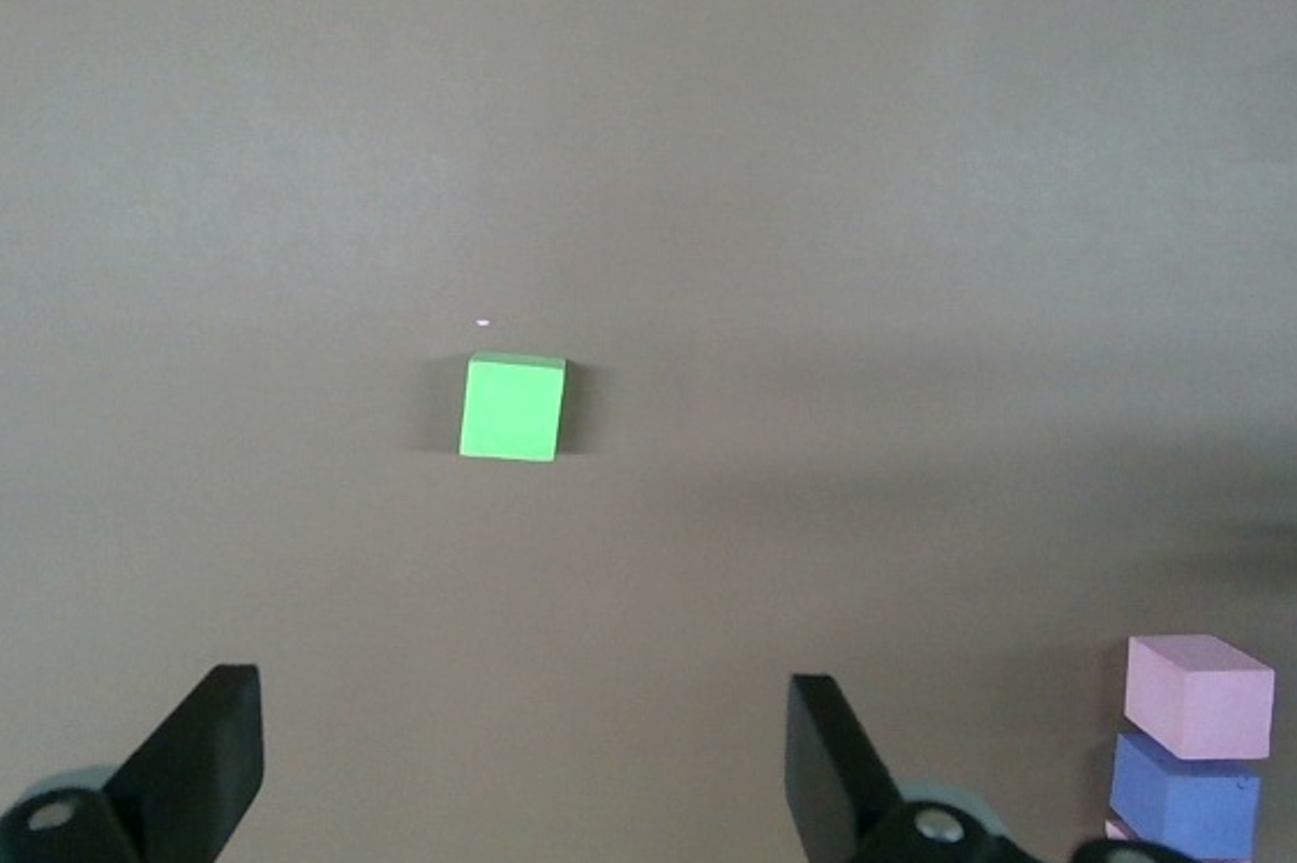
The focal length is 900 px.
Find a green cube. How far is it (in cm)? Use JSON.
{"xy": [511, 418], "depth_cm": 56.3}
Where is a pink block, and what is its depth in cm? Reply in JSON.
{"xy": [1198, 693], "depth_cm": 58.5}
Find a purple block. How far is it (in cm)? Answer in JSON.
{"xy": [1191, 808], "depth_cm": 59.2}
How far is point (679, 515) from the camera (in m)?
0.630
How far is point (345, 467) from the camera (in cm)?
62.4
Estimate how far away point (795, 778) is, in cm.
14.5
